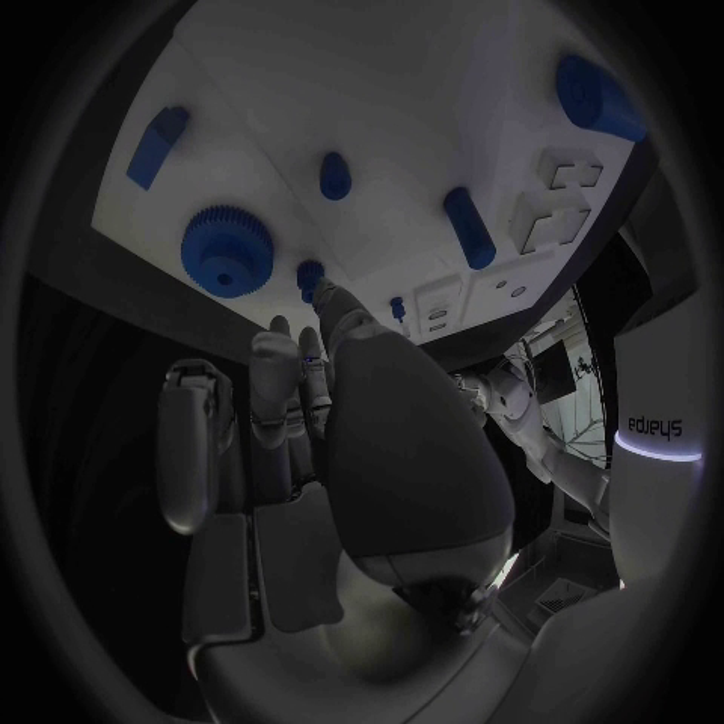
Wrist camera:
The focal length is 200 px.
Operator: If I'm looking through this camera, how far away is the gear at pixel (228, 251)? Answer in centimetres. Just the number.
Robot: 9.6
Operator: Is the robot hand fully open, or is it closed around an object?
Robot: The hand is partly closed, with its thumb and fingertips brought toward a small blue part.
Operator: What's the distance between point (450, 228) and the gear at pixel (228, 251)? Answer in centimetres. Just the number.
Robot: 13.9
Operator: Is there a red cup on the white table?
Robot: No, there is no red cup on the table.
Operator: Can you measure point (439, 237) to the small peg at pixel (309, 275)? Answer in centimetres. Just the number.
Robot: 9.5
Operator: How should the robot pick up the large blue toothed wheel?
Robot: Grip it by opposite edges
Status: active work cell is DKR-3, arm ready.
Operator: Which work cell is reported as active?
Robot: The active work cell is DKR-3.
